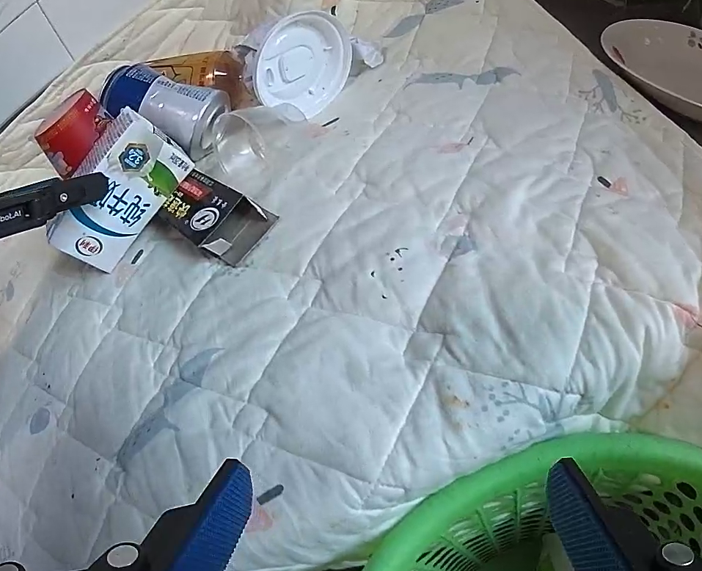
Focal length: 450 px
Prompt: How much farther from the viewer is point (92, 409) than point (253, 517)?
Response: 6 cm

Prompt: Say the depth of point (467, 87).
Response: 32 cm

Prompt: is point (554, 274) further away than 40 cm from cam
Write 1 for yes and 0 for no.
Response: 0

